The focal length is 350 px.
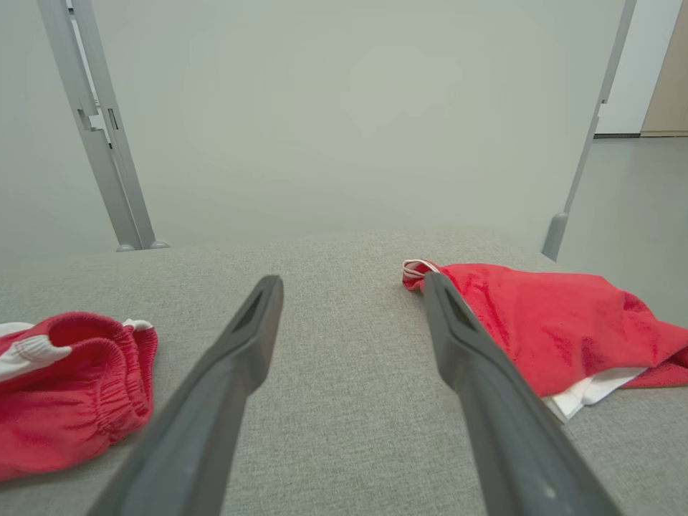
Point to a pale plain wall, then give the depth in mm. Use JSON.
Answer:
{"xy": [347, 108], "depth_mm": 680}

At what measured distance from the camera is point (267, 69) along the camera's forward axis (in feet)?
2.042

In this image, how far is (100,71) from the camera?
0.575 meters

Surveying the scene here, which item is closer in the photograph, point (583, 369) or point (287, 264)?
point (583, 369)

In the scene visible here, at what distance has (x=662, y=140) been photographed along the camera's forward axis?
11.331ft

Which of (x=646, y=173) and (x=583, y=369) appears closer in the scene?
(x=583, y=369)

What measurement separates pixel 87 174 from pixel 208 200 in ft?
0.731

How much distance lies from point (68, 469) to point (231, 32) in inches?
25.11

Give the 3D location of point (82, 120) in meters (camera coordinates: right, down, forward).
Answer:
(-0.463, -0.244, 0.606)

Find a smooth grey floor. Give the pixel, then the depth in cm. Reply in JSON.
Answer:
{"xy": [684, 193], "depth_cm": 234.8}

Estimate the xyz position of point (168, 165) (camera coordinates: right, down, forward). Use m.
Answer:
(-0.337, -0.178, 0.672)

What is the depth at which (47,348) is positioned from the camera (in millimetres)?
186

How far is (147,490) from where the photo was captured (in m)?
0.053

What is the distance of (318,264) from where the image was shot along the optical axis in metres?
0.396

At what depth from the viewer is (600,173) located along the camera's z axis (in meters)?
2.657

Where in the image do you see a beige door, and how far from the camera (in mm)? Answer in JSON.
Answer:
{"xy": [684, 64], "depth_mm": 2849}

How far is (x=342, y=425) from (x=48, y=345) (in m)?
0.174

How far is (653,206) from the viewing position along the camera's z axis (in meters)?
2.186

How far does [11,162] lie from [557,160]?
112.8cm

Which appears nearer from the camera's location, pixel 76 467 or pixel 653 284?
pixel 76 467
